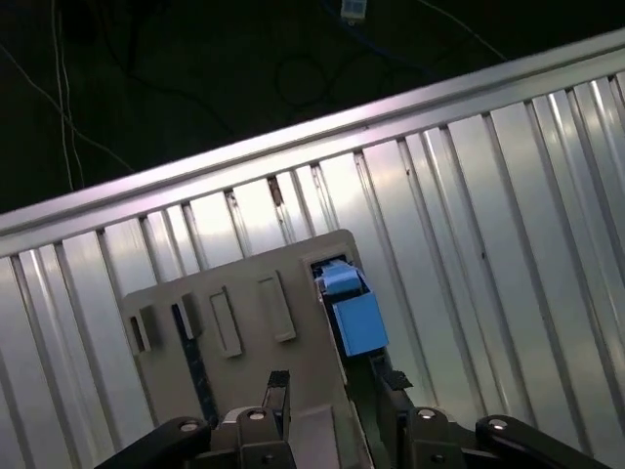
Depth difference? the spot at pixel (202, 16) vs. the spot at pixel (391, 161). [inches]
Answer:
Approximately 32.6 inches
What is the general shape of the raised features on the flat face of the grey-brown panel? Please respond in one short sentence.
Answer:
The raised features are elongated and roughly rectangular.
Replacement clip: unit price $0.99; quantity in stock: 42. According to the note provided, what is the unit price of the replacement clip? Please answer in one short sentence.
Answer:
The unit price of the replacement clip is $0.99.
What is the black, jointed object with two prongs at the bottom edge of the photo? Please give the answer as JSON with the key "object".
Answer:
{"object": "gripper"}
Can you estimate how far the spot at pixel (391, 161) is from the spot near (352, 317)? [inches]
Answer:
Approximately 7.9 inches
State how much farther from the camera the spot at pixel (389, 47) is than the spot at pixel (348, 288). [inches]
Answer:
Approximately 39.5 inches
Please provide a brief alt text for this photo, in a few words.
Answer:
Gripper above a panel on ribbed metal
depth from camera for the spot near (352, 317)
[inches]
Answer:
Approximately 7.2 inches
